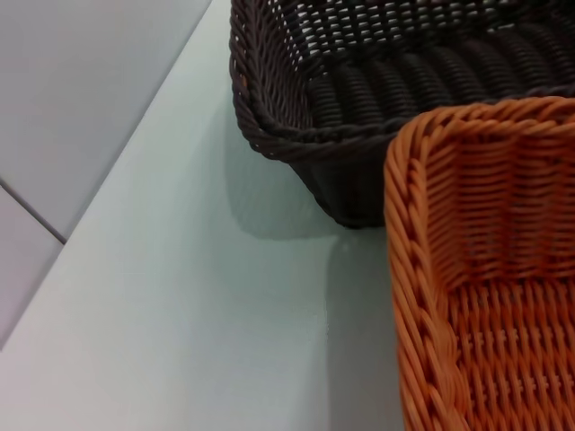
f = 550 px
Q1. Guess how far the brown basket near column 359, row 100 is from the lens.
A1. 21.4 in

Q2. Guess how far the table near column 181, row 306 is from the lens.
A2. 18.2 in

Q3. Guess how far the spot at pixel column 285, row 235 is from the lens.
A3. 18.9 in

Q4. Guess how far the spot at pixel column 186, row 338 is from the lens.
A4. 17.4 in

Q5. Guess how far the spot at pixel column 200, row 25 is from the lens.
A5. 29.8 in

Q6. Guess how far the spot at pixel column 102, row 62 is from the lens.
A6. 23.4 in

